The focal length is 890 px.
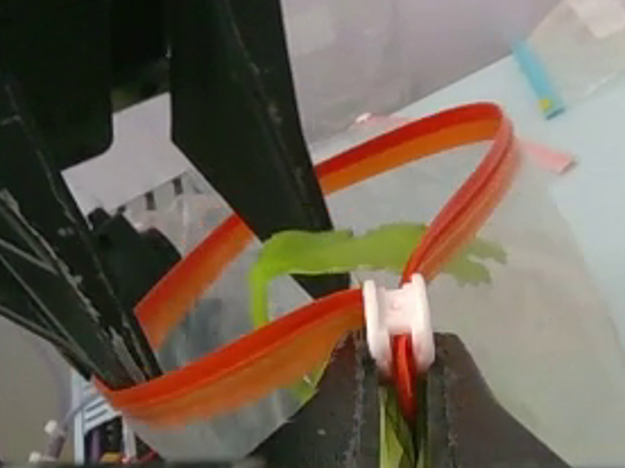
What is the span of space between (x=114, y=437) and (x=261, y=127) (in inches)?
18.00

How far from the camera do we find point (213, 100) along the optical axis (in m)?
0.24

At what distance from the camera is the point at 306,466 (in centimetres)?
9.4

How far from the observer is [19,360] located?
0.77 m

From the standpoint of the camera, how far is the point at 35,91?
23.1 centimetres

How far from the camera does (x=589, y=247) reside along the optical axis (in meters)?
0.57

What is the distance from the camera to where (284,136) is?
224mm

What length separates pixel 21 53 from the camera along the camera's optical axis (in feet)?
0.73

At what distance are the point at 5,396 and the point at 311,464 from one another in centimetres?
69.0

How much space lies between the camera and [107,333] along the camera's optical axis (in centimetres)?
20.1

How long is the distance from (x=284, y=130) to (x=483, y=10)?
67.5 centimetres

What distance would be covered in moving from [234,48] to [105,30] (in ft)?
0.12

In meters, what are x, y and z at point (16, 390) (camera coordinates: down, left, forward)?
(0.123, 0.226, 0.734)

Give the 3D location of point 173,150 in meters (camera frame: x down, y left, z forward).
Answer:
(-0.074, 0.125, 0.860)

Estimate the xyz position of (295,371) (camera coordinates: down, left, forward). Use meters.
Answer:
(0.029, 0.003, 0.186)

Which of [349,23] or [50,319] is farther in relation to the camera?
[349,23]

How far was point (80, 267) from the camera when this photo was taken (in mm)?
199

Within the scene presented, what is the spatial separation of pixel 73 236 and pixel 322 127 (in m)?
0.69

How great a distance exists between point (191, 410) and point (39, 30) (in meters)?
0.10
